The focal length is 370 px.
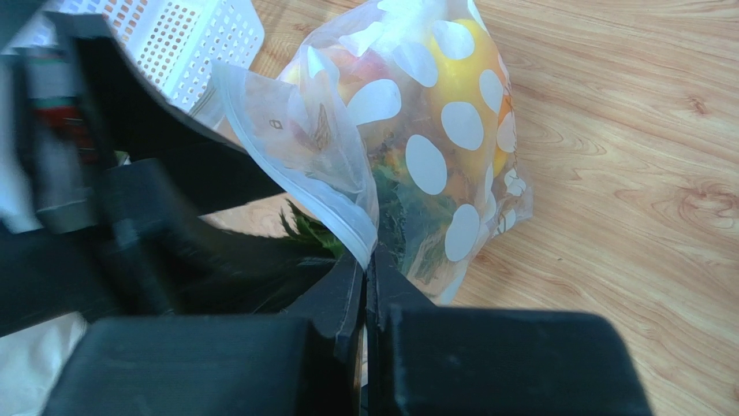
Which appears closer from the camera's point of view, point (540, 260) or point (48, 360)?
point (540, 260)

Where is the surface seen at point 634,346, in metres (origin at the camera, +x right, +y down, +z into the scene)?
(0.190, 0.099, 0.260)

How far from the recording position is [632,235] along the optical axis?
0.270 metres

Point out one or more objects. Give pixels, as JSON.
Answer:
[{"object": "yellow lemon", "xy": [464, 69]}]

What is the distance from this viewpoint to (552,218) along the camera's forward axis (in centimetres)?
29.1

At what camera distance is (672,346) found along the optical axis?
0.252 meters

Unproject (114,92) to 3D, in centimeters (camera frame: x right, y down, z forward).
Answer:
(-9.4, -4.3, 13.7)

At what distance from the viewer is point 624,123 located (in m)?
0.282

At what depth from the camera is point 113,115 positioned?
143 millimetres

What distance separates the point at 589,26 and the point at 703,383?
0.273 metres

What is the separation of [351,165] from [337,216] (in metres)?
0.035

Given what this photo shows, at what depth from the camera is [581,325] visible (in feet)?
0.109

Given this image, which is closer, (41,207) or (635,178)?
(41,207)

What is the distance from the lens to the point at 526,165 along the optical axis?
303 millimetres

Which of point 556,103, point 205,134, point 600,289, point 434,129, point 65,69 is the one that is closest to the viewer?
point 65,69

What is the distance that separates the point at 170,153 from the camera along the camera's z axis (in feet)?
0.544

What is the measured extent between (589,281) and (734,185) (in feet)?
0.374

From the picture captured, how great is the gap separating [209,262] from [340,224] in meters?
0.040
